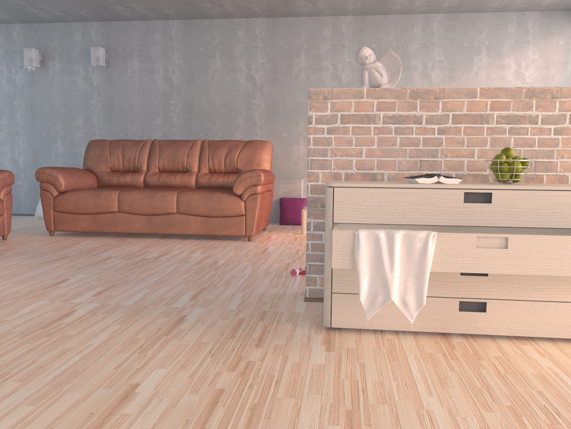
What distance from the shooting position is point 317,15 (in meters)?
5.86

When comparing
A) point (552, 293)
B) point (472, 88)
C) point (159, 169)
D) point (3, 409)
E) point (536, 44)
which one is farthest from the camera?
point (536, 44)

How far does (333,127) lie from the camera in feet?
7.92

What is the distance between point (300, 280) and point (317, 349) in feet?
3.71

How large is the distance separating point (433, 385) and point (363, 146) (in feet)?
4.01

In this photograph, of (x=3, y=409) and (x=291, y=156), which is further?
(x=291, y=156)

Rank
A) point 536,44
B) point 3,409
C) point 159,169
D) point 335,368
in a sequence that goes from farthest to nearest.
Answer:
1. point 536,44
2. point 159,169
3. point 335,368
4. point 3,409

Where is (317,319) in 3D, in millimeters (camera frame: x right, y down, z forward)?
(143, 468, 2202)

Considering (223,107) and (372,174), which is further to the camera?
(223,107)

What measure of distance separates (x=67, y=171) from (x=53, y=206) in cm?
39

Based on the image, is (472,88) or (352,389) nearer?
(352,389)

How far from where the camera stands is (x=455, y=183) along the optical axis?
205 centimetres

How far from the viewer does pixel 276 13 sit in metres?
5.79

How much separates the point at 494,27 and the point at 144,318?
17.4 feet

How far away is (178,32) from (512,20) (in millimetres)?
3943

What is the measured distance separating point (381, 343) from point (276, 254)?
77.4 inches

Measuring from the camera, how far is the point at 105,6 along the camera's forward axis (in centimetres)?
563

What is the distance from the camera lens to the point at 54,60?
20.8ft

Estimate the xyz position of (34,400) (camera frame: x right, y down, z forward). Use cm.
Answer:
(-72, 53, 142)

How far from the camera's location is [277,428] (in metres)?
1.28

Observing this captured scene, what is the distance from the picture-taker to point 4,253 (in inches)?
147

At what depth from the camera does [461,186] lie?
1.93 metres

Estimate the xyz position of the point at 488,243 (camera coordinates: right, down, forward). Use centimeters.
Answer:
(71, 10, 174)
